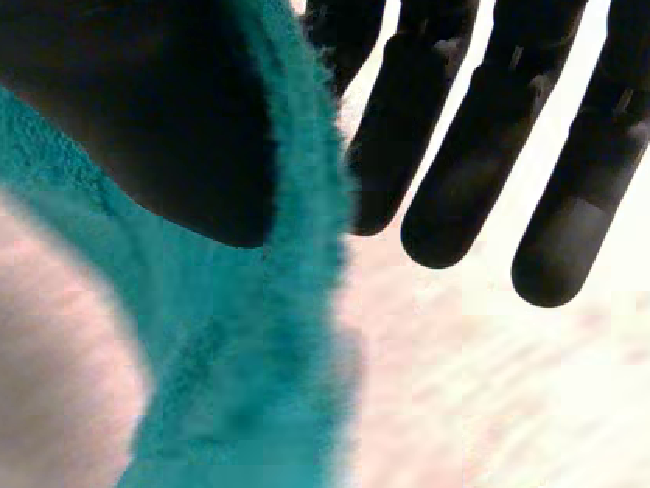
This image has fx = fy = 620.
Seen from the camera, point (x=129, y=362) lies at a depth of four hundred seventy-three millimetres.
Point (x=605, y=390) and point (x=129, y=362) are three hundred eighty-three millimetres apart.
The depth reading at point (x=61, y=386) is four hundred sixty-six millimetres.
